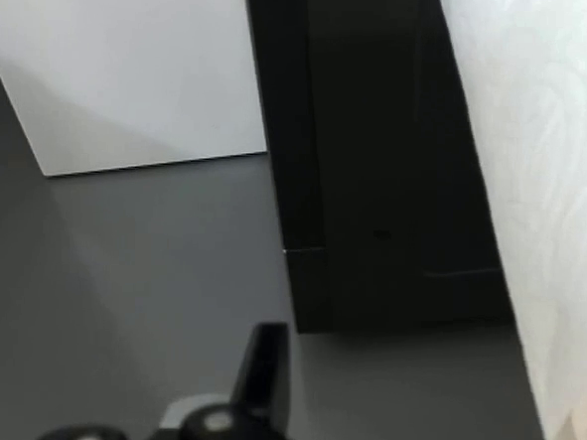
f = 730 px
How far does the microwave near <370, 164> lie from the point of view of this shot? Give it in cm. 44.8cm.
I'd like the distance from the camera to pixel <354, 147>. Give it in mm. 437mm.
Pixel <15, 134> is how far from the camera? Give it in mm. 901mm.
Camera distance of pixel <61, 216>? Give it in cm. 78.8cm.
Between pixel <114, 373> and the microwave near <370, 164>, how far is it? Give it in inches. 12.5in.
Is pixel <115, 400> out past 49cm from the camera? Yes.
